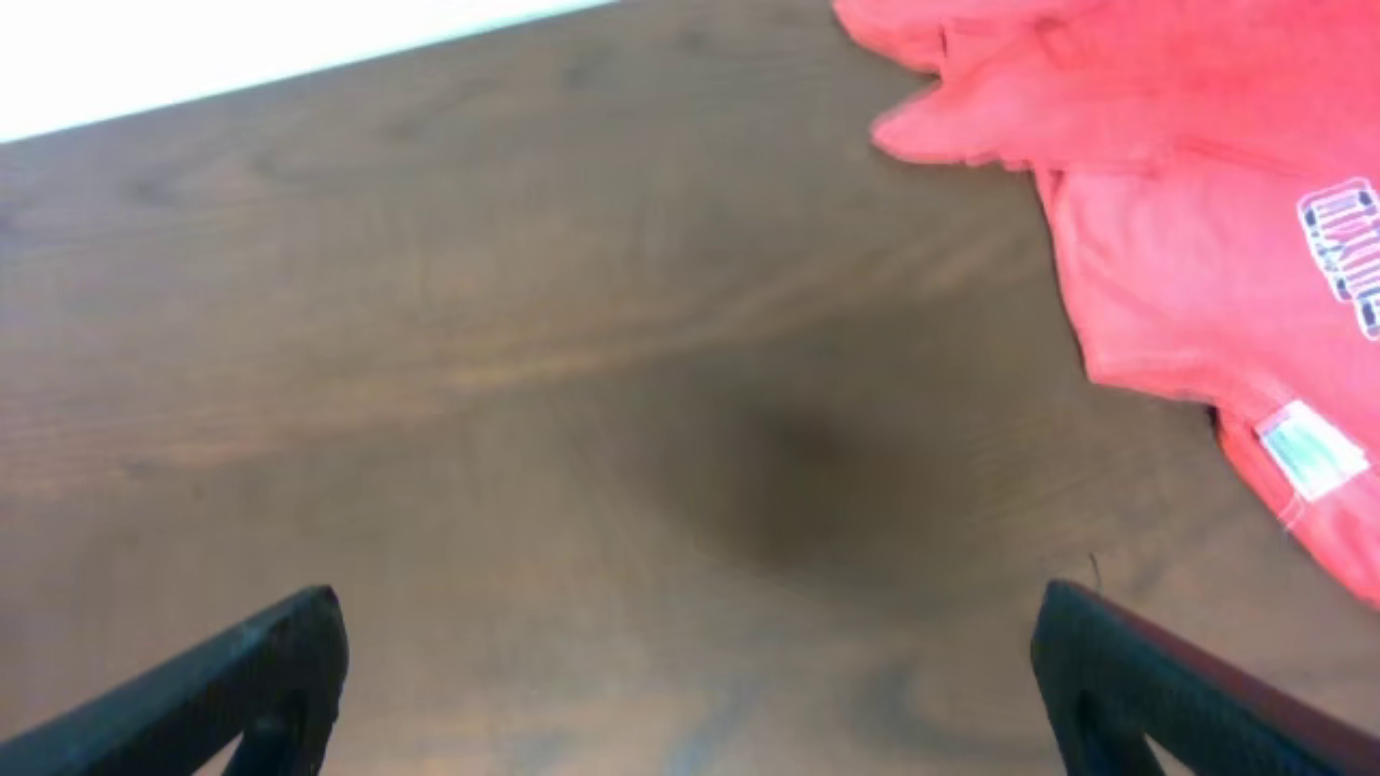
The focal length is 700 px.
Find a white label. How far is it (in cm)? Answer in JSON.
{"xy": [1314, 449], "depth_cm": 30.7}
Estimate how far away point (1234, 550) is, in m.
0.310
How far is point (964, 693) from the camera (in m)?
0.294
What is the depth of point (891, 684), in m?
0.299
